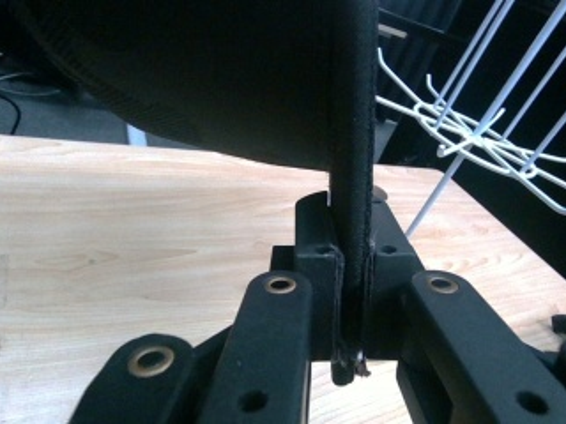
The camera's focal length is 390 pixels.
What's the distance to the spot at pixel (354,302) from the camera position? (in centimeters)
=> Somewhere near 8.5cm.
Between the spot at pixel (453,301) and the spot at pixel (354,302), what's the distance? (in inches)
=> Around 0.9in.
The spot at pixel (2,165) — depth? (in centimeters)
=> Roughly 40.0cm from the viewpoint.
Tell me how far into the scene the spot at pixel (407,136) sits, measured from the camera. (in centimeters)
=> The spot at pixel (407,136) sits about 176.4cm away.
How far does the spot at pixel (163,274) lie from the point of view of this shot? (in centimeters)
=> Maybe 35.2cm.
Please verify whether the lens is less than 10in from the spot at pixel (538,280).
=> no
